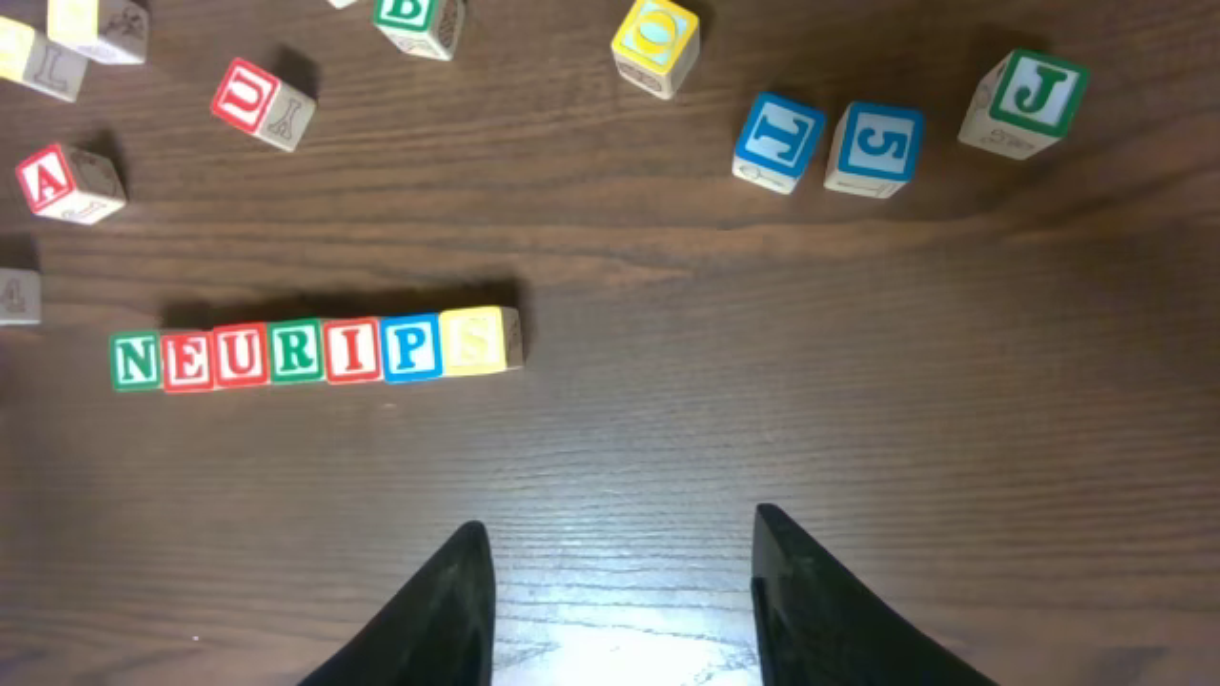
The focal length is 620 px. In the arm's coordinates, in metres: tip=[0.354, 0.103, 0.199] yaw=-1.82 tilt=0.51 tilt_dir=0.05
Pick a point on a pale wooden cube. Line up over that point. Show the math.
Pale wooden cube: at (69, 181)
Spot straight below the gripper: (674, 435)
Gap right in the picture ≈ -0.312 m
Gap up in the picture ≈ 0.126 m
Picture right, in the arm's axes = (cos(yaw), sin(yaw)) = (cos(-1.82), sin(-1.82)) = (-0.247, -0.969)
Picture up, in the arm's axes = (-sin(yaw), cos(yaw)) = (0.969, -0.247)
Move = gap right * picture right + gap up * picture up = -0.312 * (-0.247, -0.969) + 0.126 * (0.969, -0.247) = (0.199, 0.271) m
Target = tip + move = (0.354, 0.103) + (0.199, 0.271) = (0.553, 0.374) m
Distance to move = sqrt(0.199^2 + 0.271^2) = 0.336 m
Lined up to begin with (within 0.02 m)? 0.336 >= 0.02, so no
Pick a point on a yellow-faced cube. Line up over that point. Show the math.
Yellow-faced cube: at (481, 330)
Spot straight below the gripper: (674, 435)
Gap right in the picture ≈ -0.086 m
Gap up in the picture ≈ 0.048 m
Picture right, in the arm's axes = (cos(yaw), sin(yaw)) = (cos(-1.82), sin(-1.82)) = (-0.247, -0.969)
Picture up, in the arm's axes = (-sin(yaw), cos(yaw)) = (0.969, -0.247)
Move = gap right * picture right + gap up * picture up = -0.086 * (-0.247, -0.969) + 0.048 * (0.969, -0.247) = (0.068, 0.071) m
Target = tip + move = (0.354, 0.103) + (0.068, 0.071) = (0.422, 0.174) m
Distance to move = sqrt(0.068^2 + 0.071^2) = 0.098 m
Lined up to begin with (within 0.02 m)? 0.098 >= 0.02, so no
